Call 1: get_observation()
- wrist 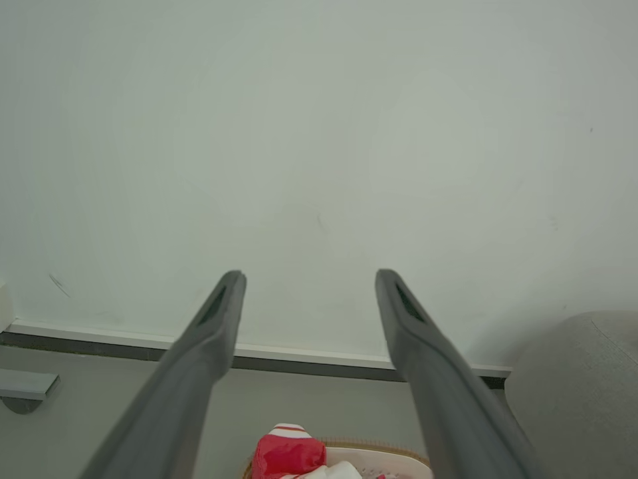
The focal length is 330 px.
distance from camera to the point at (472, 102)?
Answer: About 50.3 cm.
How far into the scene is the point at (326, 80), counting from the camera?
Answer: 47.3 cm, roughly.
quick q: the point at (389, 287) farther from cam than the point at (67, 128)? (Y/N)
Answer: N
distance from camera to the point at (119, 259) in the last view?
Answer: It's about 56.4 cm away.
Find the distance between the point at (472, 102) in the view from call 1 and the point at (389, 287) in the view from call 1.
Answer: 50.7 cm or so.
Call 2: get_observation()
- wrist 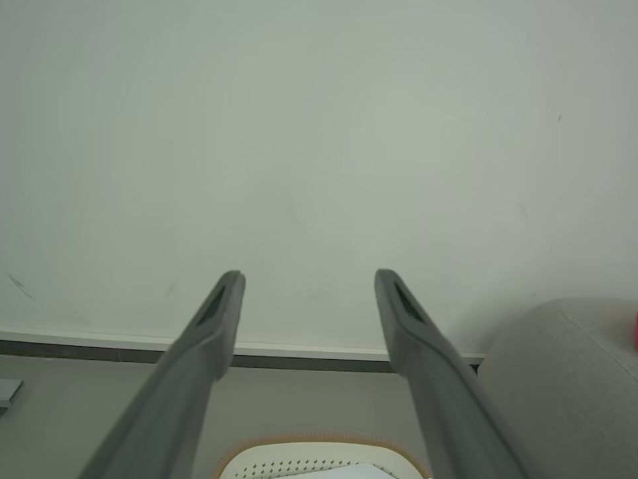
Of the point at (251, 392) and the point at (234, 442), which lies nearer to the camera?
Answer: The point at (234, 442) is nearer the lens.
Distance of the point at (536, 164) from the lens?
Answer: The point at (536, 164) sits about 57.7 cm away.
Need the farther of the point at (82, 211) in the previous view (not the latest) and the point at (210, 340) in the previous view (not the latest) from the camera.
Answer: the point at (82, 211) in the previous view (not the latest)
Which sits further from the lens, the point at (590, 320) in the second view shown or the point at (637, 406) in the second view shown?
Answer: It would be the point at (590, 320) in the second view shown.
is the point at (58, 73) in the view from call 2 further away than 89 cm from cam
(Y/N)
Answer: N
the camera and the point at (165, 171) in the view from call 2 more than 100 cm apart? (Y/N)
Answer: N
